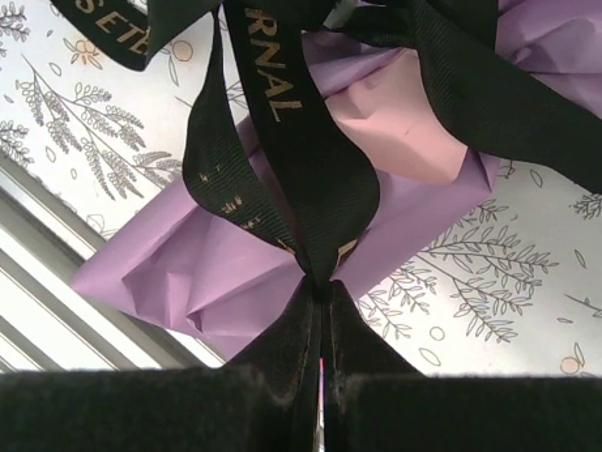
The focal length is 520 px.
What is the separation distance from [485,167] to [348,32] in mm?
61

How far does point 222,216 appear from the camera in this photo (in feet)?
0.46

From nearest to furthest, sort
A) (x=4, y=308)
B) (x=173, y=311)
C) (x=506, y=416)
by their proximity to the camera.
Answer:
(x=506, y=416) < (x=173, y=311) < (x=4, y=308)

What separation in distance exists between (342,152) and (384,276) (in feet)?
0.15

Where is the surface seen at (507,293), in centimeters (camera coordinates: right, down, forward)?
(8.4, 2.7, 20.4)

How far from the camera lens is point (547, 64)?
14.7 cm

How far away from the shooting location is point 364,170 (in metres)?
0.14

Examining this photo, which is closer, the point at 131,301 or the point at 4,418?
the point at 4,418

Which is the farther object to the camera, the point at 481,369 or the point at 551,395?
the point at 481,369

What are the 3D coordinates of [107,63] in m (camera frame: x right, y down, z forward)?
(-0.080, -0.068, 0.217)

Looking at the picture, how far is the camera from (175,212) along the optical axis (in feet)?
0.52

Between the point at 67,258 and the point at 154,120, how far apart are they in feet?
0.26

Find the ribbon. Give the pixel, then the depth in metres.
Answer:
(301,143), 0.140 metres

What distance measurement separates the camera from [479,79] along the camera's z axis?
13.7cm

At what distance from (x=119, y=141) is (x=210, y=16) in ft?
0.22

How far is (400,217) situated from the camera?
0.15 meters

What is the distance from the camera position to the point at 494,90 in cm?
13.8

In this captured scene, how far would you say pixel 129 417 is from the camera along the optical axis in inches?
1.31
